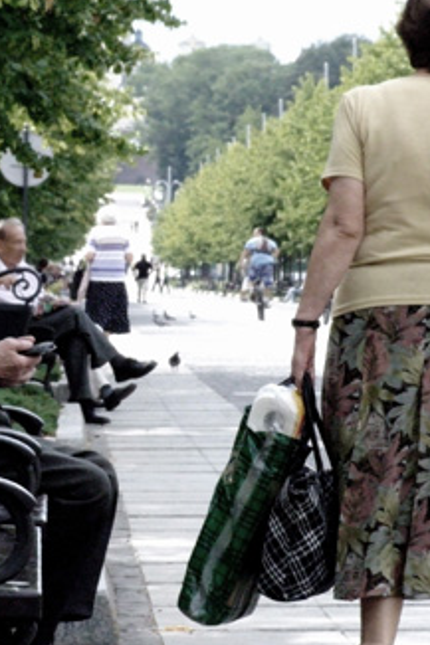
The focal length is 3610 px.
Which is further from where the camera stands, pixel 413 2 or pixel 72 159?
pixel 72 159

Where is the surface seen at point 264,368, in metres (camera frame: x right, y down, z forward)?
(0.58, 0.54, 42.23)

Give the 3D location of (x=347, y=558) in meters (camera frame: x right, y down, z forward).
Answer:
(0.37, 0.66, 10.12)

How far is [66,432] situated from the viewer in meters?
19.9

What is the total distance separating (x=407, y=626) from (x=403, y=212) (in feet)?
8.46

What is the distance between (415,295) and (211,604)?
109cm

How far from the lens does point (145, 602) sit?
13.1 m

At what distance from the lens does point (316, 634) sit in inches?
474

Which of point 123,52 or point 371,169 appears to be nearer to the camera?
point 371,169

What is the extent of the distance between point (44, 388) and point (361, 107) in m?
16.6

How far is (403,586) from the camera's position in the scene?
10.1 meters

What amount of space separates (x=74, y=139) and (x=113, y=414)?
50.3 feet

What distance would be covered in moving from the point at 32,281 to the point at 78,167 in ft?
148

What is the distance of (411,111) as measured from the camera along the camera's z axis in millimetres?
10140

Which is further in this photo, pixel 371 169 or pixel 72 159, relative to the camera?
pixel 72 159

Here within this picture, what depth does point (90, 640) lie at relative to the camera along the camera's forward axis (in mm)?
11194

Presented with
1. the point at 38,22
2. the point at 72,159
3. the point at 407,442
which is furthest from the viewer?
the point at 72,159

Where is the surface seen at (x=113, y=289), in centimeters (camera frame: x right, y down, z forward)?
(-128, -42, 4584)

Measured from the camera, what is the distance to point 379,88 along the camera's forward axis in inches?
406

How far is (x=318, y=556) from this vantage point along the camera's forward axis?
33.3 ft

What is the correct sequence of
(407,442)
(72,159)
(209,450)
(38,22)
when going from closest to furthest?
(407,442), (209,450), (38,22), (72,159)

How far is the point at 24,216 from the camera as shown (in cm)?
4325

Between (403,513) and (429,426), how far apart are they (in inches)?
10.5
